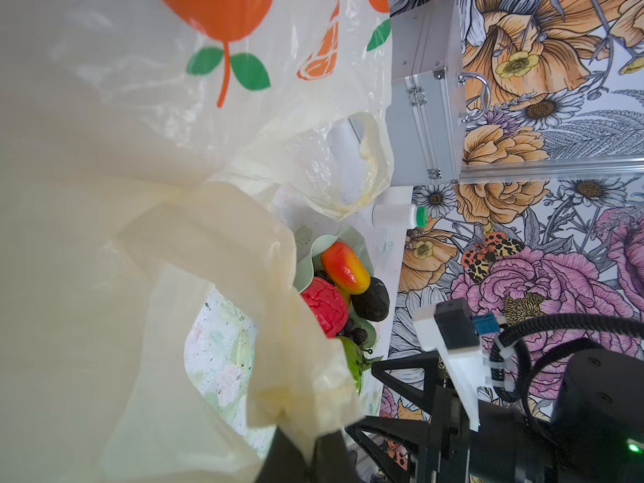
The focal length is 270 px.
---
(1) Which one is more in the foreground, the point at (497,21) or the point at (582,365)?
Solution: point at (582,365)
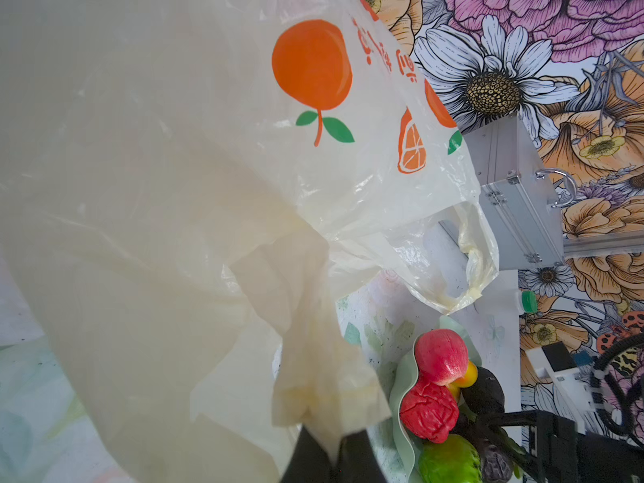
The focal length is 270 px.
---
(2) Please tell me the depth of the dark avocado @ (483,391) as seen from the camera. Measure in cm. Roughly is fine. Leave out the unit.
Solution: 39
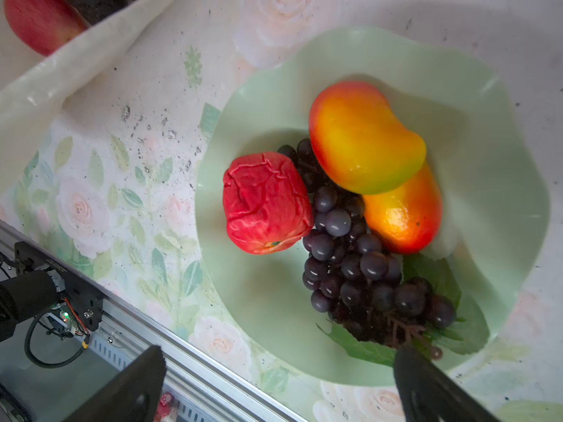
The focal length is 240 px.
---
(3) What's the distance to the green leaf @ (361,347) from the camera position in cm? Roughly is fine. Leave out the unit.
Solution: 14
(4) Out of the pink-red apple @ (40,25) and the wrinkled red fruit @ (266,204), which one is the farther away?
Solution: pink-red apple
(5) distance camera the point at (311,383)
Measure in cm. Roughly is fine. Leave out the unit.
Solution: 26
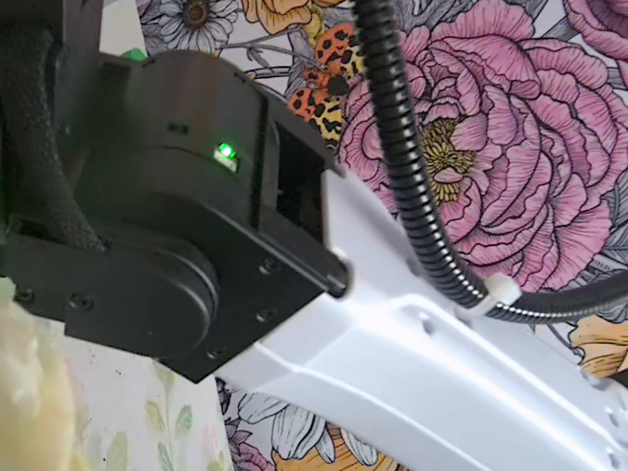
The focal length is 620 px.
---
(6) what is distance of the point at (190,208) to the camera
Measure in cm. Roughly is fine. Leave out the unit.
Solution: 15
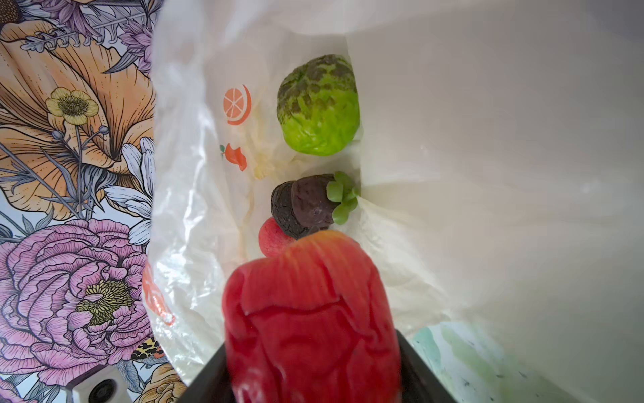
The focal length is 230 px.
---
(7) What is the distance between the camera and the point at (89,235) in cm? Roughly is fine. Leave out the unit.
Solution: 46
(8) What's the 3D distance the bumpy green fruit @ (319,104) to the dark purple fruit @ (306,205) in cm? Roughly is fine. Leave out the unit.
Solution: 9
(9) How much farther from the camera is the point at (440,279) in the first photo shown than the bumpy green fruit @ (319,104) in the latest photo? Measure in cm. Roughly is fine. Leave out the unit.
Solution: 68
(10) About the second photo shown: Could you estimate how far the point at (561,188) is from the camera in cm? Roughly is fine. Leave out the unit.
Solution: 63
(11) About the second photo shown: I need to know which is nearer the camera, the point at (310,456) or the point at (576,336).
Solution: point at (310,456)
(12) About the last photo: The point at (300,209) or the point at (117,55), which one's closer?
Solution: point at (300,209)
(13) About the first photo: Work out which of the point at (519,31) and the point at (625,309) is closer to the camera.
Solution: point at (519,31)
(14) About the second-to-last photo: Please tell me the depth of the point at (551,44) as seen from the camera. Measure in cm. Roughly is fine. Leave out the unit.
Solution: 81
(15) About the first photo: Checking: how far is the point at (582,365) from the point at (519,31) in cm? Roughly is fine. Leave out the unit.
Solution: 55
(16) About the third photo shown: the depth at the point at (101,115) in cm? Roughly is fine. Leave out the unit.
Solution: 30
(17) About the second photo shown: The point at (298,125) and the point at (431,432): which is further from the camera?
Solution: point at (431,432)
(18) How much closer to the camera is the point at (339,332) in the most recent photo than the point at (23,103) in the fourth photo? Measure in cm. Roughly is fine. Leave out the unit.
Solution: 7
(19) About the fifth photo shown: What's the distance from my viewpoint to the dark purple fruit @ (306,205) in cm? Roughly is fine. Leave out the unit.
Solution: 22
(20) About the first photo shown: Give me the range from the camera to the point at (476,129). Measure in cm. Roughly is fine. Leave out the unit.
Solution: 72
